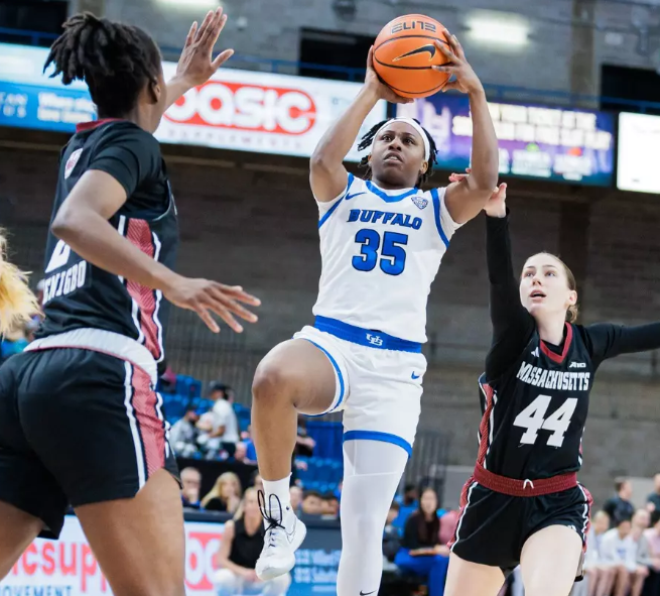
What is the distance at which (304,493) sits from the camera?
38.9ft

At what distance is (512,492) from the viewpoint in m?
4.93

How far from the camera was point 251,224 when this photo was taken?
18188mm

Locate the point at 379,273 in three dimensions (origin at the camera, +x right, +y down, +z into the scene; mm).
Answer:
(230, -113, 4668)

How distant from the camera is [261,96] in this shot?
1506 centimetres

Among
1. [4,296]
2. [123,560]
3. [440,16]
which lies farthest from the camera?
[440,16]

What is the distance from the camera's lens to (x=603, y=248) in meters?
19.1

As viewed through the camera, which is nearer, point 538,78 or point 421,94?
point 421,94

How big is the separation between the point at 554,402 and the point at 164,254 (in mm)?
2553

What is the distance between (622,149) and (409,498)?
6.84 metres

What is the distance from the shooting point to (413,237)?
4773 mm

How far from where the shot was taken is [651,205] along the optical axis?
63.1 ft

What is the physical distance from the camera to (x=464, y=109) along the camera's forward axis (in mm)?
15625

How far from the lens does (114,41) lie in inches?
126

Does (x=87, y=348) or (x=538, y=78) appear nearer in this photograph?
(x=87, y=348)

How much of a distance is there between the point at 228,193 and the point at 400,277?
1378 centimetres

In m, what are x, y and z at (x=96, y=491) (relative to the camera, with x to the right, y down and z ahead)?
(-0.67, 0.55, 2.85)

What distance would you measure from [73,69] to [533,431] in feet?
9.49

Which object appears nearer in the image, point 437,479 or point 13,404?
point 13,404

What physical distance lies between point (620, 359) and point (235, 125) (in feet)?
28.7

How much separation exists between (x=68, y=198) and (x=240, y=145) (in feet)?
40.8

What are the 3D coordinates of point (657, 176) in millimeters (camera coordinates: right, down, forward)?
(5302, -1958, 16203)

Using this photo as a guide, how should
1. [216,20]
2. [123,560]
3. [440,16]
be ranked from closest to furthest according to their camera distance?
[123,560], [216,20], [440,16]
